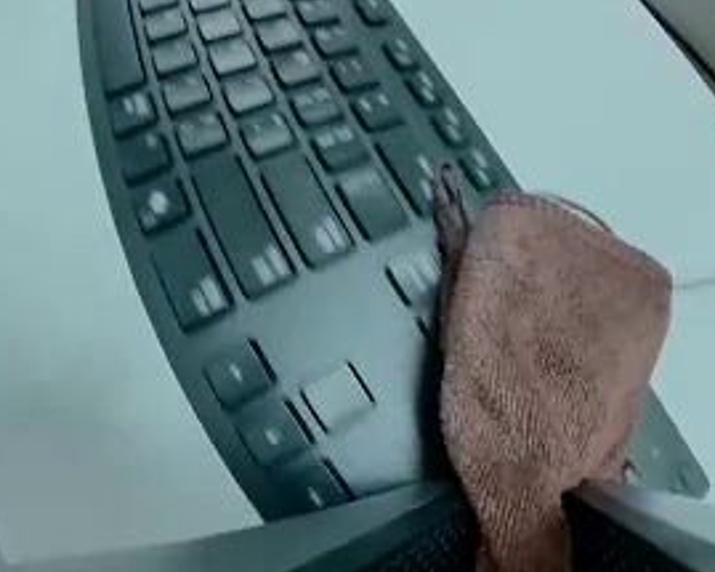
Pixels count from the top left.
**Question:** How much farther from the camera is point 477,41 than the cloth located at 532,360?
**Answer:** 0.098 m

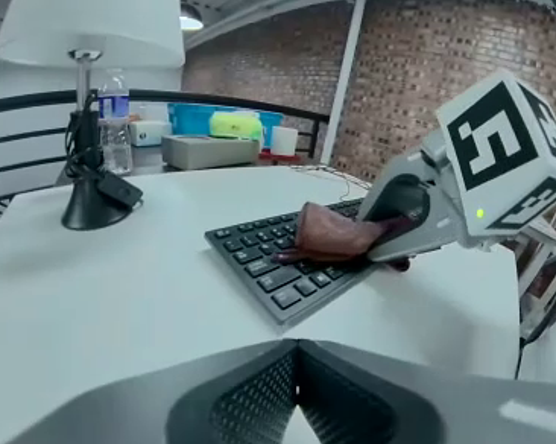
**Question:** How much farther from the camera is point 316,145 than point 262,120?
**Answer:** 1.832 m

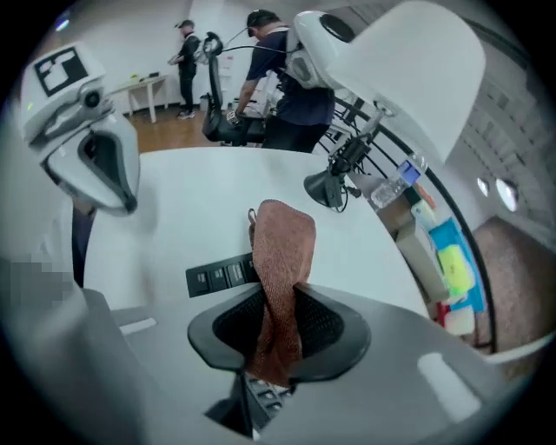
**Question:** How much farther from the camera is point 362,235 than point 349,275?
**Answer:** 0.062 m

